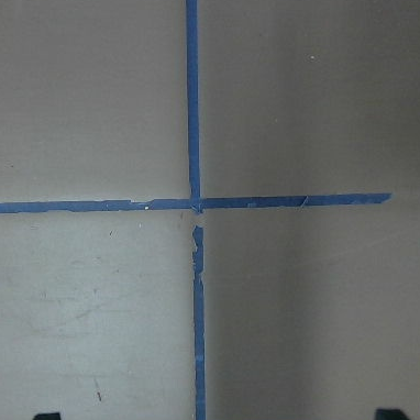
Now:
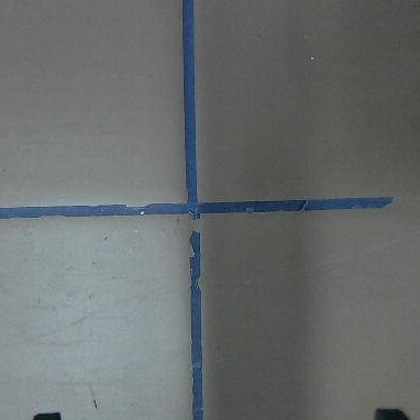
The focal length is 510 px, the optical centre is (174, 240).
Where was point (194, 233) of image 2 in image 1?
[196, 228]
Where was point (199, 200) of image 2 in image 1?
[202, 196]
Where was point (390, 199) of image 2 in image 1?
[389, 195]
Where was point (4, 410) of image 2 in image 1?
[10, 402]
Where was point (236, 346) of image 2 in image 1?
[238, 340]
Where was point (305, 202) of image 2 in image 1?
[305, 198]
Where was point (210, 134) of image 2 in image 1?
[213, 131]
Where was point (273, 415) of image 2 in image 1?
[274, 407]
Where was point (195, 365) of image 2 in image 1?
[197, 358]
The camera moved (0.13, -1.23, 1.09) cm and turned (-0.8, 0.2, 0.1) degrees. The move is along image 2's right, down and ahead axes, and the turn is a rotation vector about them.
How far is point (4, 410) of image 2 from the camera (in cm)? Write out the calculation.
In image 1: (10, 402)
Lens distortion: small
With the camera's turn undone = (10, 402) rotated by (0.8, -0.2, -0.1) degrees = (9, 395)
Shift in y = 395 - 410 = -15 px
Pixels from centre = 395 - 240 = 155 px
Depth = (focal length · move down - pixels from centre · move ahead) / shift = (510 · (-1.23) - 155 · 1.09) / (-15) = (-627.3 - 168.95) / (-15) = -796.25 / (-15) = 53.1 cm
